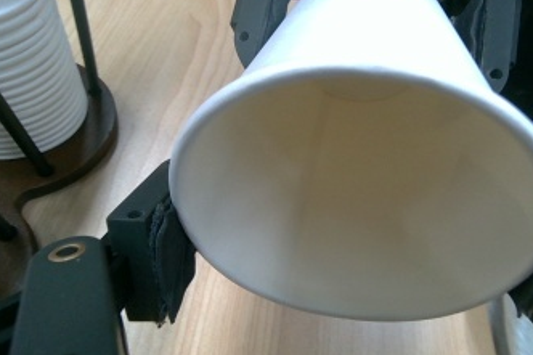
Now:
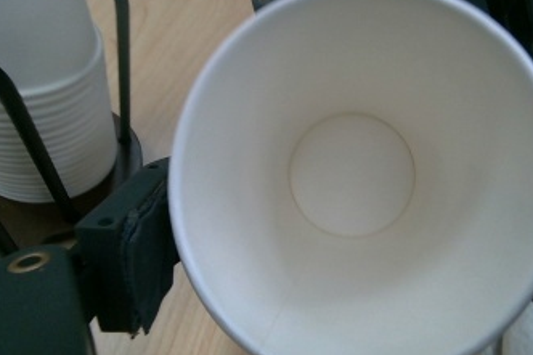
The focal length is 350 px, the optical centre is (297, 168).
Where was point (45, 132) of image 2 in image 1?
out of view
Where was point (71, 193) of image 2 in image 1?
[41, 147]
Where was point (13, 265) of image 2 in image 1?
on the gripper
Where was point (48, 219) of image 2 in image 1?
[21, 175]
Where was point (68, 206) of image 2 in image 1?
[40, 160]
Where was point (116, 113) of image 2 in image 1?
[80, 63]
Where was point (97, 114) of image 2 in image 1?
[54, 54]
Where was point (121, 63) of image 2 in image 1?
out of view
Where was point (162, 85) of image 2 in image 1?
[131, 36]
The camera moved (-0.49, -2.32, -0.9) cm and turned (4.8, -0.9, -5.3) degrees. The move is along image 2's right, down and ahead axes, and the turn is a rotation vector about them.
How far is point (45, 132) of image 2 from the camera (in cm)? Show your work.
Match in image 1: out of view, so can't triangulate
Estimated depth ~ 16.3 cm
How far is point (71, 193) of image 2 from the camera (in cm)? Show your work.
Match in image 1: (41, 147)
Lens distortion: small
Corrected for the turn = (41, 147) rotated by (-4.8, 0.9, 5.3) degrees = (52, 153)
Parallax in y = 153 - 193 = -40 px
Pixels from centre = 153 - 168 = -15 px
Depth = (focal length * move down - pixels from centre * move ahead) / parallax = (350 * (-2.32) - (-15) * (-0.9)) / (-40) = (-812 - 13.5) / (-40) = -825.5 / (-40) = 20.6 cm
